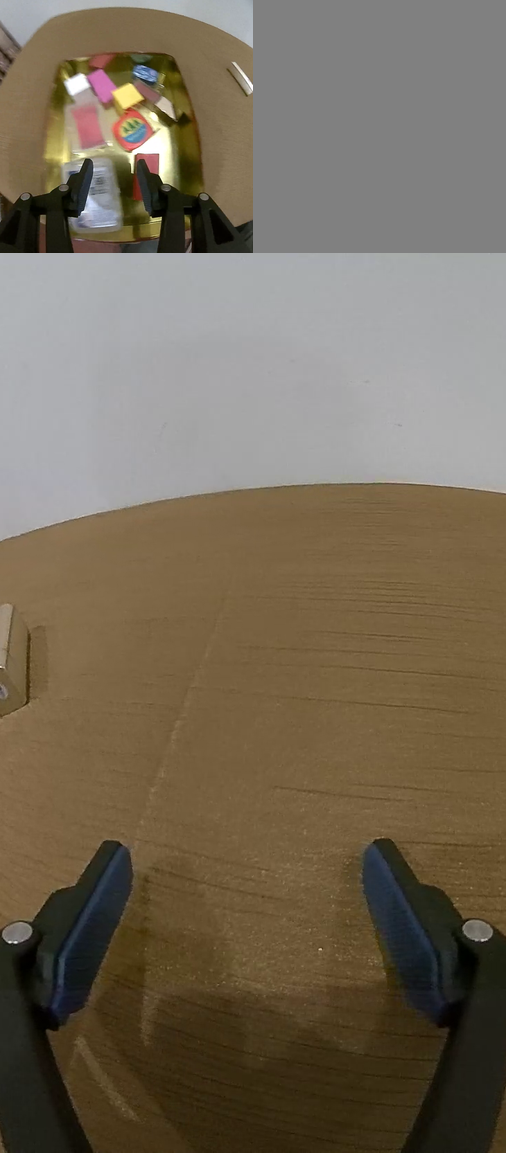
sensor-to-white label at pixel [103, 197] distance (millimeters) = 120
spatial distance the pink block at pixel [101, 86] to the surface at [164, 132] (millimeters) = 110
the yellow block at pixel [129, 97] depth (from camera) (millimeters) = 163
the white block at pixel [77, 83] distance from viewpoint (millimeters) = 168
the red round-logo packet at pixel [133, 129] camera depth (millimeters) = 160
